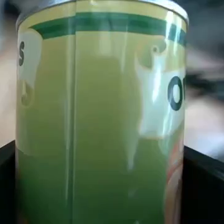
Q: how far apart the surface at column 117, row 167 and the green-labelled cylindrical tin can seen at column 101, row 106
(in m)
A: 0.019 meters
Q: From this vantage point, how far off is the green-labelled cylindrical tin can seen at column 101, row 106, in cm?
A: 6.2 centimeters
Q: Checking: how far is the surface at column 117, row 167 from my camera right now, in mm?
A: 62 millimeters
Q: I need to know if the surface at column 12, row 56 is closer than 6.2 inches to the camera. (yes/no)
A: no
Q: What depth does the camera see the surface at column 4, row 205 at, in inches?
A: 2.6 inches
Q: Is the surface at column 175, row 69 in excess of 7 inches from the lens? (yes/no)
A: no
